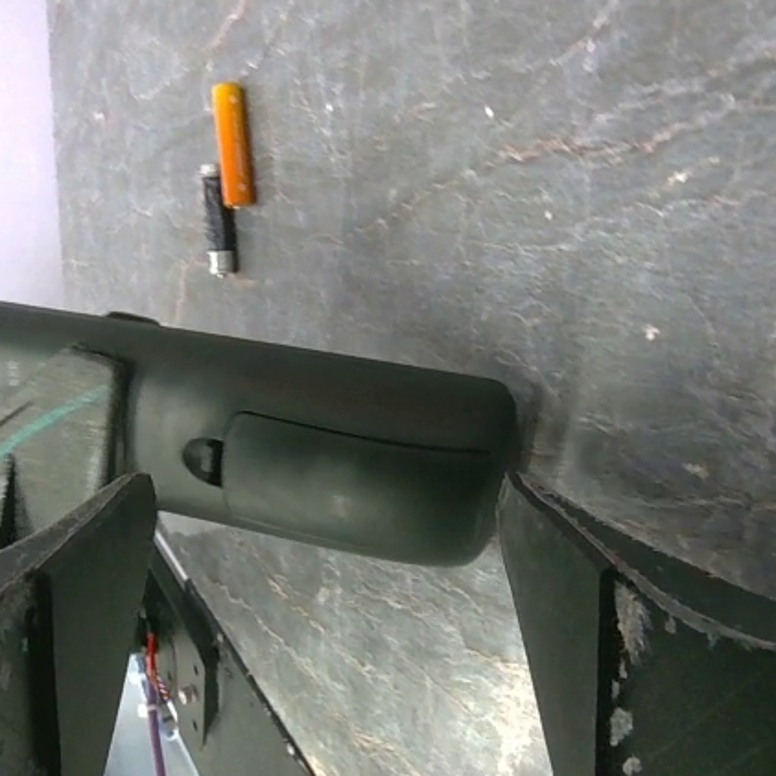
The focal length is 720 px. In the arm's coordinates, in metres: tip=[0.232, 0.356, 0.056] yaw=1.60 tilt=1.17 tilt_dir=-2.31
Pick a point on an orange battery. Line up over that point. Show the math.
Orange battery: at (229, 93)
Going straight down, the gripper lands at: (347, 486)
Gap right in the image ≈ -0.125 m
Gap up in the image ≈ 0.106 m
Image right, in the arm's axes = (cos(yaw), sin(yaw)) = (cos(1.60), sin(1.60)) = (-0.029, 1.000)
Image up, in the arm's axes = (-sin(yaw), cos(yaw)) = (-1.000, -0.029)
Move = gap right × image right + gap up × image up = -0.125 × (-0.029, 1.000) + 0.106 × (-1.000, -0.029) = (-0.102, -0.128) m
Target = tip + move = (0.232, 0.356) + (-0.102, -0.128) = (0.130, 0.228) m
Length of the move = √((-0.102)² + (-0.128)²) = 0.164 m
Lined up already (within 0.02 m)? 0.164 ≥ 0.02, so no
